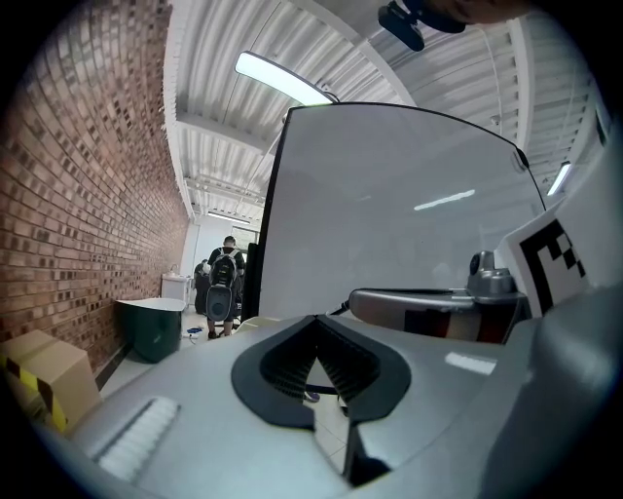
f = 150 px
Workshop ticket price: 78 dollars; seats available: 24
distance from camera to the backpack at x=226, y=279? A rough figure will do.
Answer: about 164 centimeters
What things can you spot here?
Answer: Brick wall, cardboard box, green tub, person with backpack, large pale panel, ceiling lights, black-and-white marker
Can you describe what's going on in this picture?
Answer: A fisheye view of a room with a brick wall and a white corrugated ceiling shows a large whiteboard-like panel, a green tub, a cardboard box and a person wearing a backpack in the background.
Distance from camera: which is greater, point x=288, y=173 or point x=409, y=279?
Answer: point x=288, y=173
What is the distance between the camera and point x=274, y=358? A rough figure will do.
Answer: about 6 centimeters
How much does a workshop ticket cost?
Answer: A workshop ticket costs 78 dollars.
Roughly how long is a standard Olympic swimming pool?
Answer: 50 metres
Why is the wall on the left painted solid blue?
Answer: It isn't; it's reddish-brown brick.
